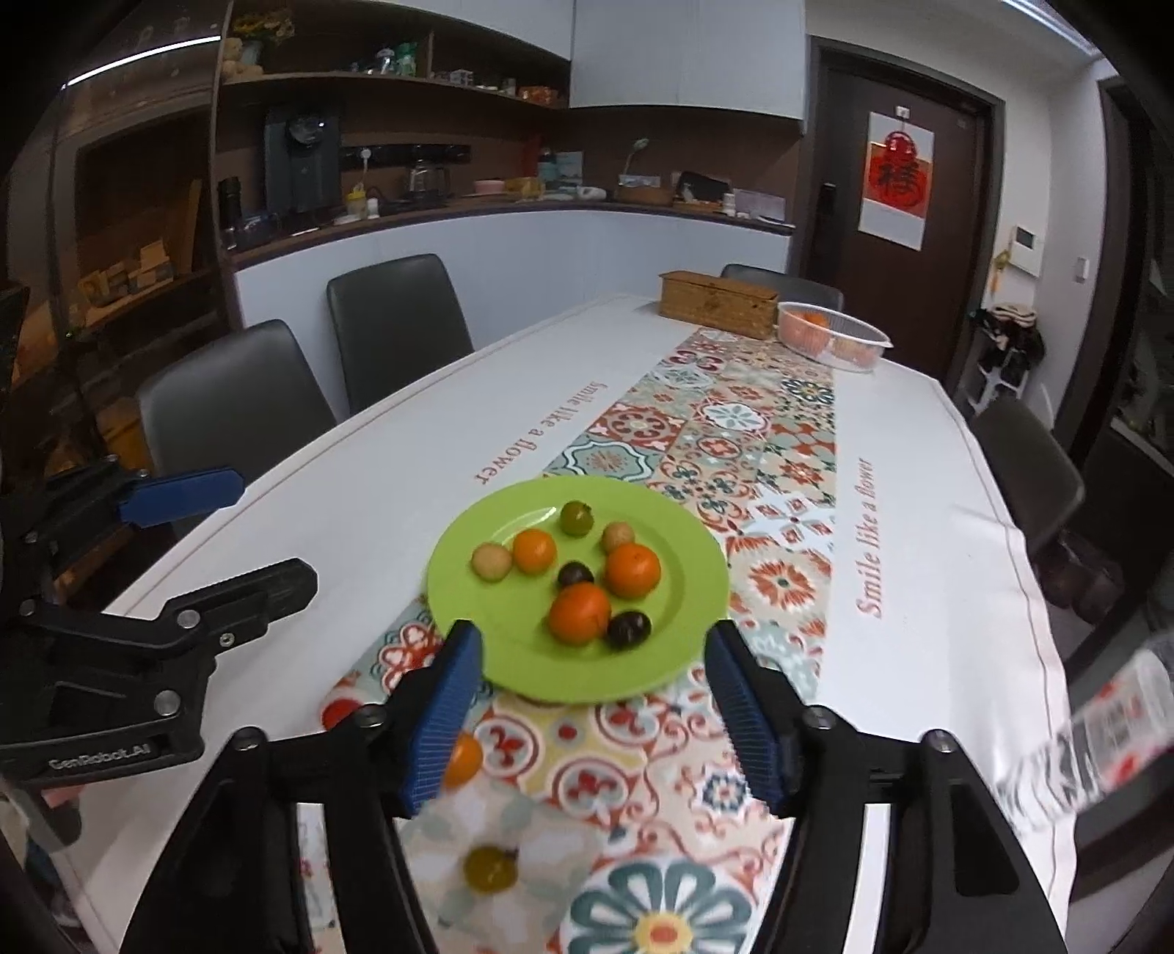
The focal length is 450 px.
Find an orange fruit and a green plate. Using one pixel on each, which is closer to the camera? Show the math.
Orange fruit: pixel (633, 568), depth ≈ 30.5 cm
Green plate: pixel (527, 660), depth ≈ 26.8 cm
Depths: 26.8 < 30.5
Closer to the camera: green plate
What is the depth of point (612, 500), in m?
0.392
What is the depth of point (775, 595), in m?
0.331
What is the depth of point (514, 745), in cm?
23.5
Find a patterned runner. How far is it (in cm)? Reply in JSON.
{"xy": [637, 833], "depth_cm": 19.5}
